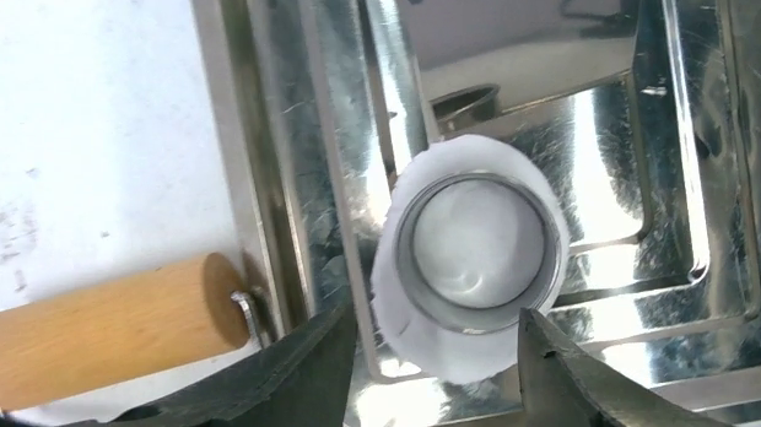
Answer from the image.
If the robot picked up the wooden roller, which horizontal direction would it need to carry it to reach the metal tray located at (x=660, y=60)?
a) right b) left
a) right
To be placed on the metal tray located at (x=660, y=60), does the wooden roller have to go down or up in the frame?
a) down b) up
b) up
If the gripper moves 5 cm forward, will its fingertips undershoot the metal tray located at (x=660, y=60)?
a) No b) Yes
b) Yes
